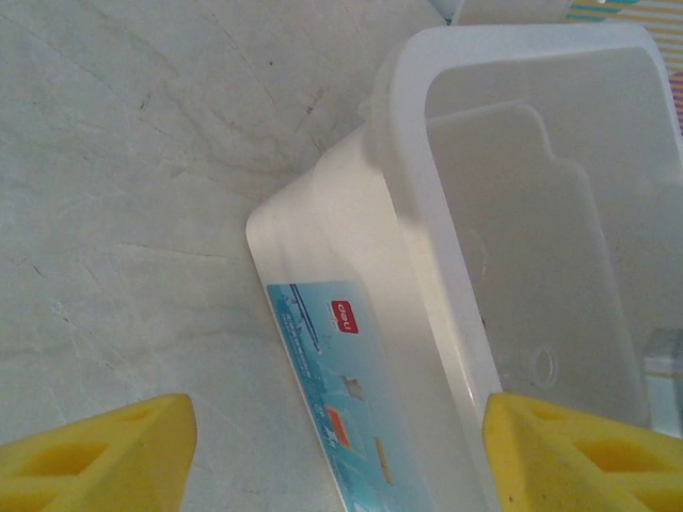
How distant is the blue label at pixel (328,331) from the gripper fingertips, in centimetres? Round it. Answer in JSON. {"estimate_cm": 11}
